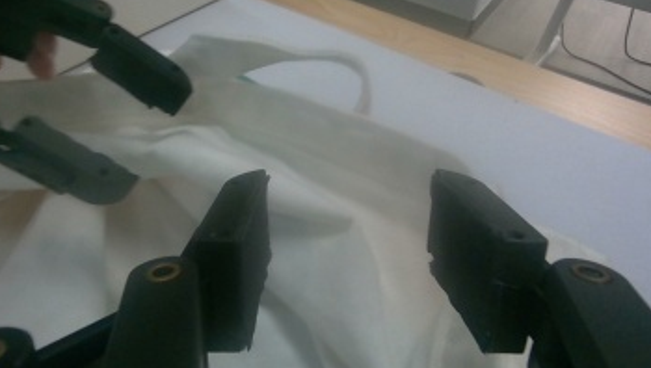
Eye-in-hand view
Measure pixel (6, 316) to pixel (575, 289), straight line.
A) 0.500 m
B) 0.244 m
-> B)
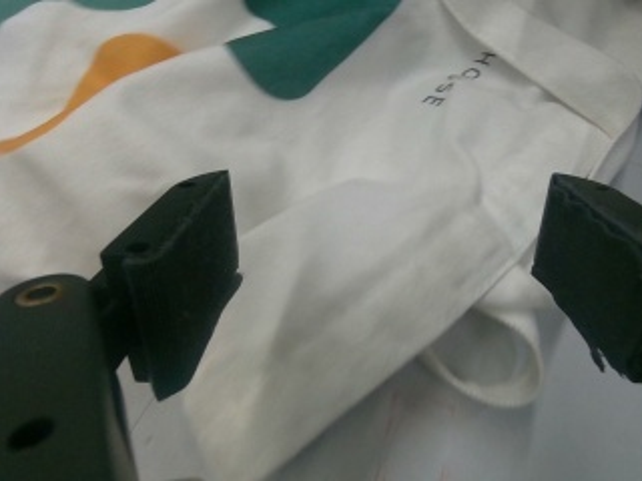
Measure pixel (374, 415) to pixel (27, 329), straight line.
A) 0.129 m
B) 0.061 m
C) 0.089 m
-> A)
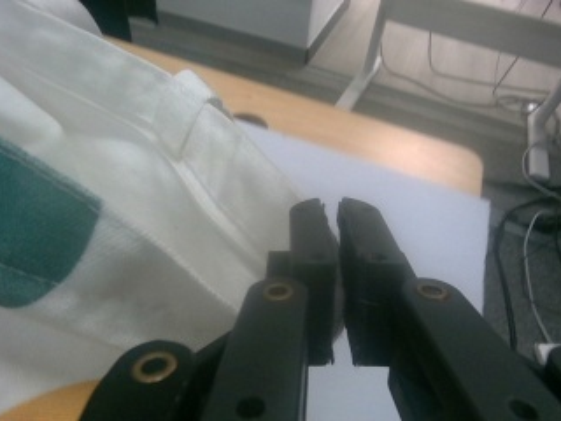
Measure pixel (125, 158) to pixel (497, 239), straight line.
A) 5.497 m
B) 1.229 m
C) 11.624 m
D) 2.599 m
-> B)
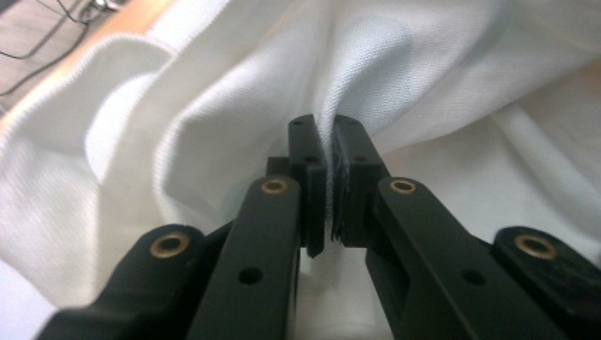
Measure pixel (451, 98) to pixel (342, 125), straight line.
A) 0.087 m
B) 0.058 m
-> B)
